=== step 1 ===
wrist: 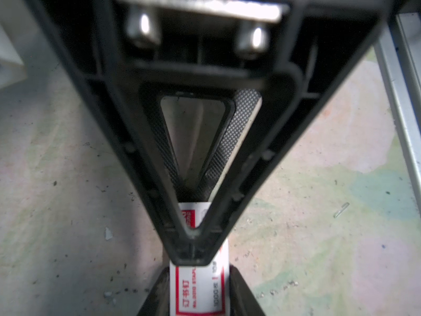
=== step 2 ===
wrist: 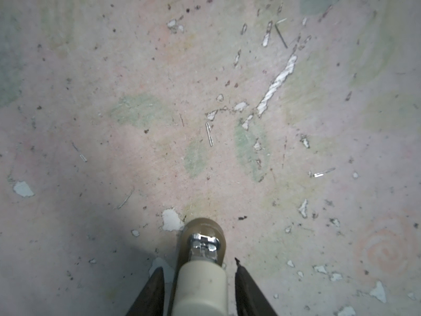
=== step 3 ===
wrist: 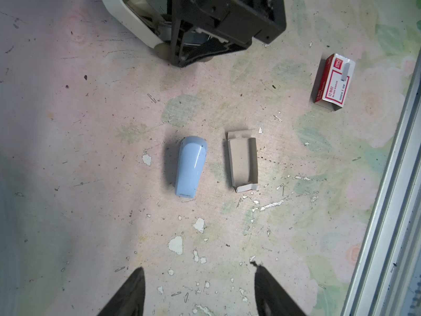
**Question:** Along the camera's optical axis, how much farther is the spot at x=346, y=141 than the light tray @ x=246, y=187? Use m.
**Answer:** ~0.043m

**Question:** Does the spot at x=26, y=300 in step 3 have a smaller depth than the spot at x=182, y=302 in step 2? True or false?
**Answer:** False

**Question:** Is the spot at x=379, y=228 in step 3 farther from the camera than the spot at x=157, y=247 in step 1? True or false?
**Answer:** True

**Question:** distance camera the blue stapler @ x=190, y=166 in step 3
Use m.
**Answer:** ~0.169m

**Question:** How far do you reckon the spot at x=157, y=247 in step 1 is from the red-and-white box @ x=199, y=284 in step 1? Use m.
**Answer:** ~0.031m

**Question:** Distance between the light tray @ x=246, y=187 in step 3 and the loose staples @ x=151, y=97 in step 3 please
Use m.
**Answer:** ~0.141m

